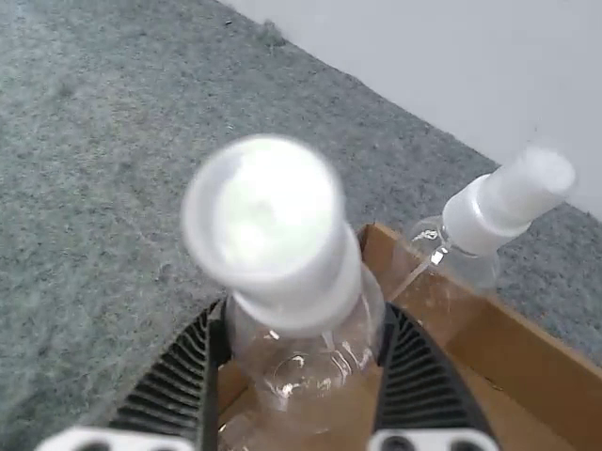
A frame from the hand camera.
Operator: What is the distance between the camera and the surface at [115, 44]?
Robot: 0.395 m
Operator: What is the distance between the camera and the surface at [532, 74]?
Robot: 0.306 m
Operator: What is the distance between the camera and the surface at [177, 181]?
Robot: 0.304 m
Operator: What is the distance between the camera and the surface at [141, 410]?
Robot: 0.083 m
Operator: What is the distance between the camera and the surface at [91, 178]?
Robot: 0.291 m
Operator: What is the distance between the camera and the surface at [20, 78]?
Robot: 0.340 m
